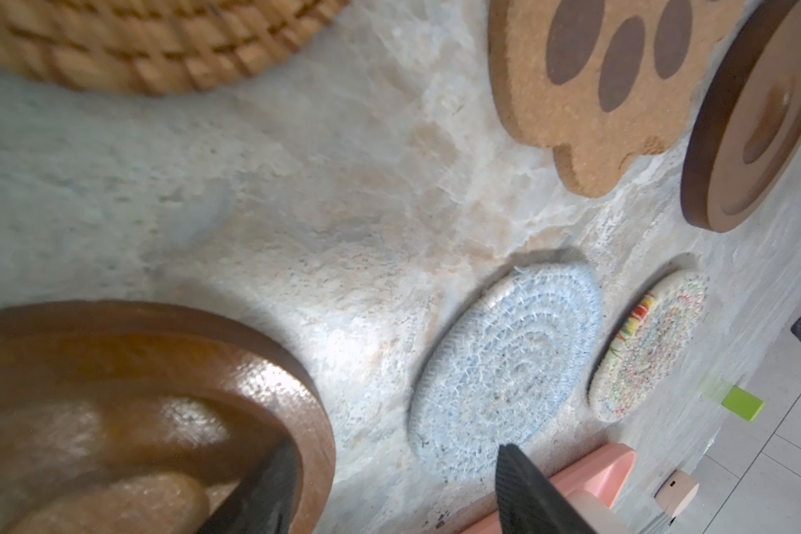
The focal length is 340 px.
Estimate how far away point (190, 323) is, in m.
0.074
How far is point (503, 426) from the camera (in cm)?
16.0
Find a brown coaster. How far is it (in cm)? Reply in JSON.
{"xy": [610, 23], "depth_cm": 9.7}
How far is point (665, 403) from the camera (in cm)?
31.7
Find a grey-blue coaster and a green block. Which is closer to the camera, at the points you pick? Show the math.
Grey-blue coaster: at (506, 365), depth ≈ 14.0 cm
Green block: at (740, 401), depth ≈ 44.3 cm
Depths: 14.0 < 44.3
Closer: grey-blue coaster
